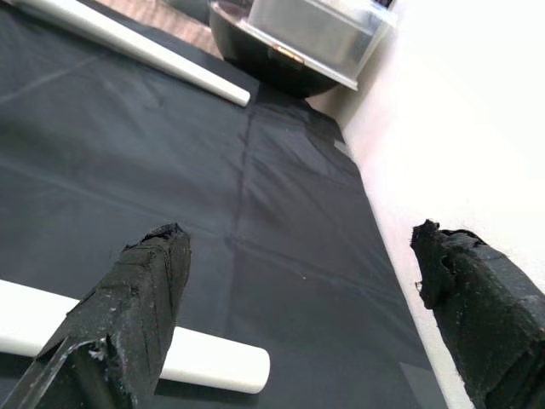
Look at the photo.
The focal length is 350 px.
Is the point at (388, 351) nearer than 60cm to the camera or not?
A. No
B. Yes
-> B
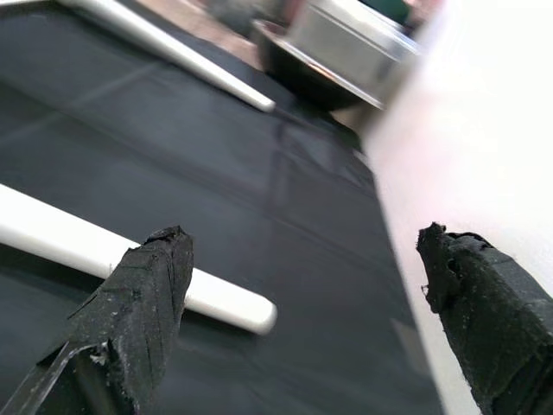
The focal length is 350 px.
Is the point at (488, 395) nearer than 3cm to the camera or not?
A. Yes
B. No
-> B
